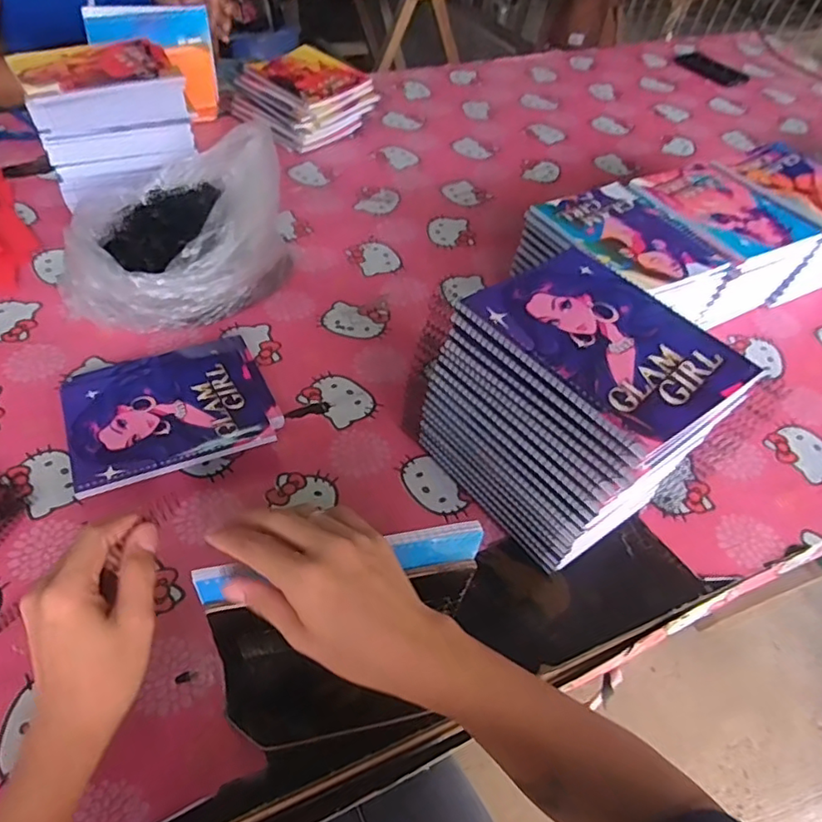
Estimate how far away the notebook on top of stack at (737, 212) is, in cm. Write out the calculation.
Edges: (630, 182), (821, 231)
Real size ≈ 25.9 cm
Size in pixels = sqrt((821 - 630)^2 + (231 - 182)^2) = 197 px
Focal length ≈ 580 px
Distance from the camera = focal length * real size / size in pixels = 580 * 25.9 / 197 = 76.3 cm
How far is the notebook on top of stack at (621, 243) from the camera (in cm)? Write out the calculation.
Edges: (522, 230), (729, 258)
Real size ≈ 25.4 cm
Size in pixels = sqrt((729 - 522)^2 + (258 - 230)^2) = 209 px
Distance from the camera = focal length * real size / size in pixels = 580 * 25.4 / 209 = 70.5 cm
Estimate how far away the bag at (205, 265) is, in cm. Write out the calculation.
Edges: (63, 297), (280, 194)
Real size ≈ 30.4 cm
Size in pixels = sqrt((280 - 63)^2 + (297 - 194)^2) = 240 px
Distance from the camera = focal length * real size / size in pixels = 580 * 30.4 / 240 = 73.5 cm
